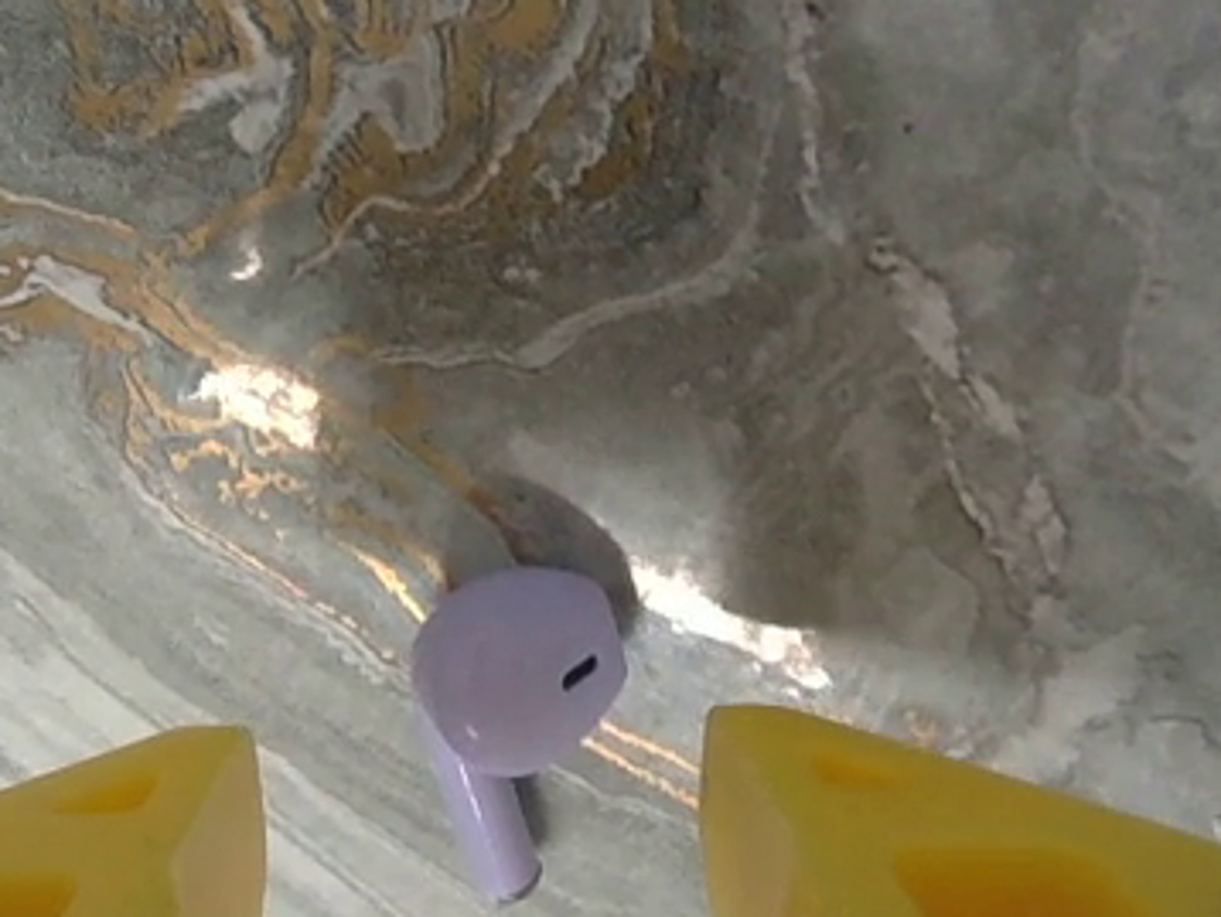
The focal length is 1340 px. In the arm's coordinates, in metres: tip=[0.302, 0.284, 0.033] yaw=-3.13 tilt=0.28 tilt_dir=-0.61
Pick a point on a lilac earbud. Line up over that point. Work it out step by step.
Lilac earbud: pixel (516, 659)
Going straight down, the gripper lands at: (509, 688)
Error right in the picture ≈ 0.001 m
Error up in the picture ≈ 0.002 m
Picture right, in the arm's axes = (cos(yaw), sin(yaw)) = (cos(-3.13), sin(-3.13)) = (-1.000, -0.012)
Picture up, in the arm's axes = (-sin(yaw), cos(yaw)) = (0.012, -1.000)
Move = error right × picture right + error up × picture up = 0.001 × (-1.000, -0.012) + 0.002 × (0.012, -1.000) = (-0.001, -0.002) m
Goal = tip + move = (0.302, 0.284) + (-0.001, -0.002) = (0.301, 0.282) m
Length of the move = √((-0.001)² + (-0.002)²) = 0.002 m
Lined up to begin with (within 0.02 m)? 0.002 < 0.02, so yes
